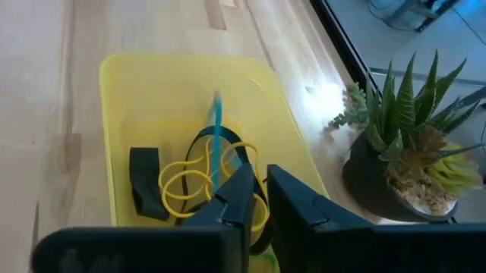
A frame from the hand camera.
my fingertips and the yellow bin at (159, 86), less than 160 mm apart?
yep
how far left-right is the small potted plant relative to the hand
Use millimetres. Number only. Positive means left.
-118
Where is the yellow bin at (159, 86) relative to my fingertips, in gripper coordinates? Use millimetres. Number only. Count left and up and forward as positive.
73, 24, 93
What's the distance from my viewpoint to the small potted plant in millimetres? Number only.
189
